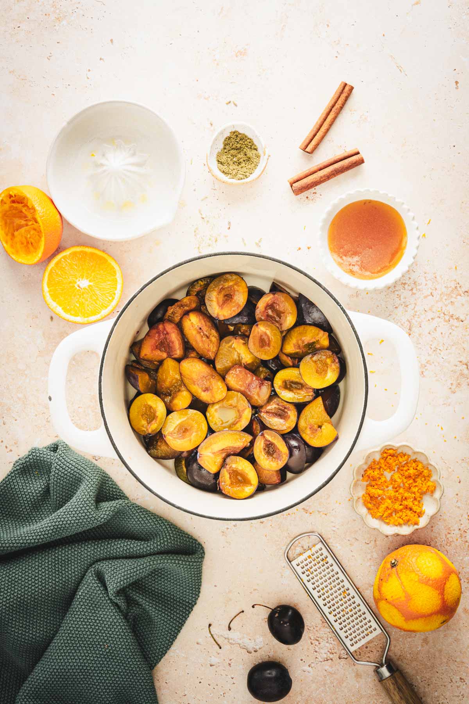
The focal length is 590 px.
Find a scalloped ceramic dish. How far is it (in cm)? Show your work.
Location: (405, 256)
Edges: (348, 193), (390, 284)
Apparent span = sqrt((390 - 348)**2 + (284 - 193)**2) = 100 px
Real span ~ 9.2 cm
Depth = focal length * real span / apparent span = 590 * 9.2 / 100 = 54.3 cm
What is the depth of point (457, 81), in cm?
57.0
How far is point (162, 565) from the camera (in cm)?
55.6
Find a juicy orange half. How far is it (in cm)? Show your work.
Location: (82, 284)
Edges: (42, 288), (122, 280)
Apparent span = sqrt((122 - 42)**2 + (288 - 280)**2) = 80 px
Real span ~ 7.4 cm
Depth = focal length * real span / apparent span = 590 * 7.4 / 80 = 54.6 cm
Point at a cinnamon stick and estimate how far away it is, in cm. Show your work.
Location: (325, 171)
Edges: (291, 187), (360, 154)
Apparent span = sqrt((360 - 291)**2 + (187 - 154)**2) = 76 px
Real span ~ 7.3 cm
Depth = focal length * real span / apparent span = 590 * 7.3 / 76 = 56.7 cm
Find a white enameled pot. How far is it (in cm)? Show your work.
Location: (164, 471)
Edges: (49, 390), (417, 384)
Apparent span = sqrt((417 - 49)**2 + (390 - 384)**2) = 368 px
Real span ~ 31.0 cm
Depth = focal length * real span / apparent span = 590 * 31.0 / 368 = 49.7 cm
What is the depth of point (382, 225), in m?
0.552
